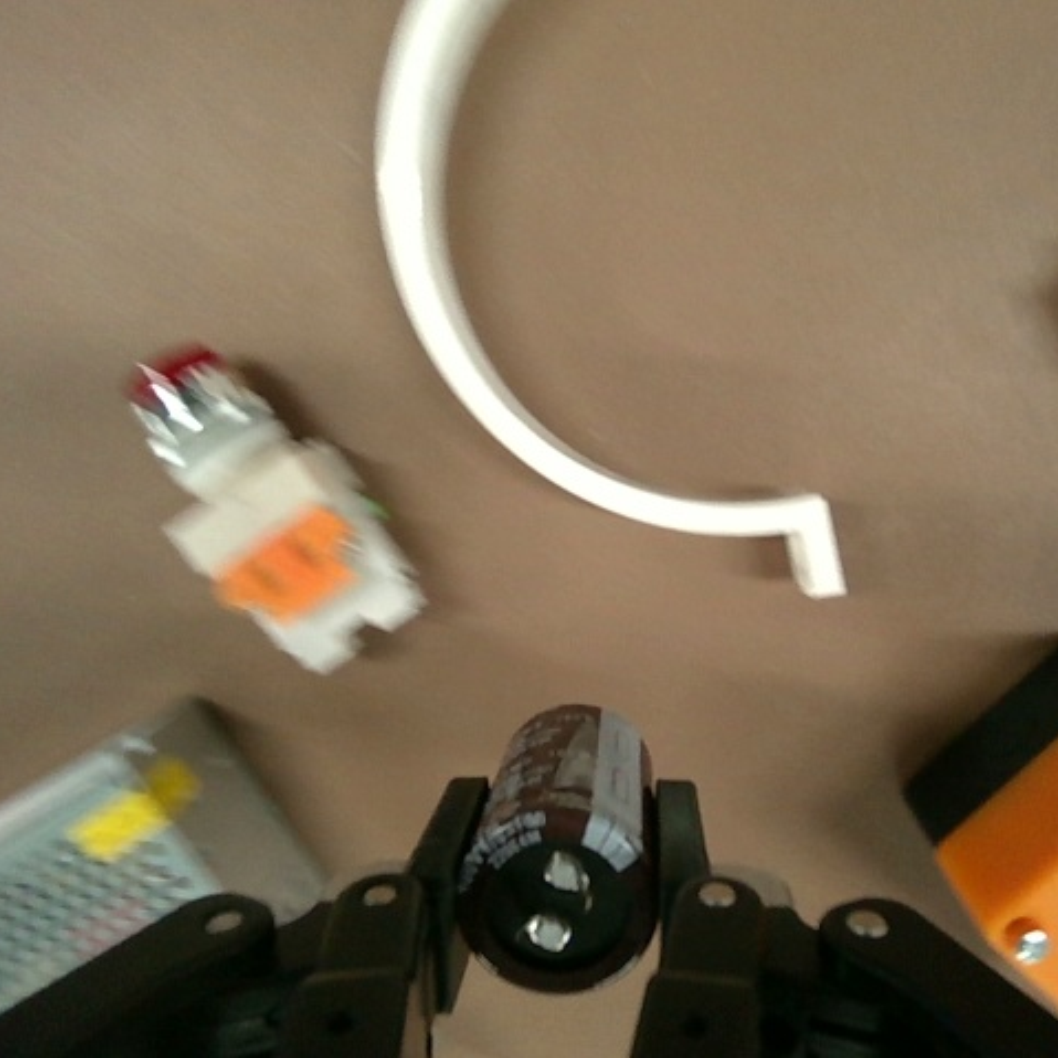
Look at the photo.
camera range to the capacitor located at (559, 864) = 4.9 in
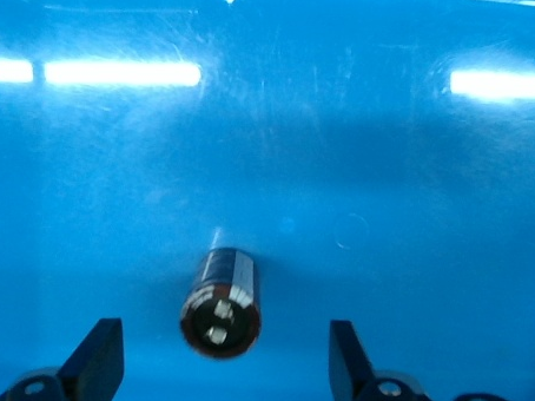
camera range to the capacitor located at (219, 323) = 6.4 in
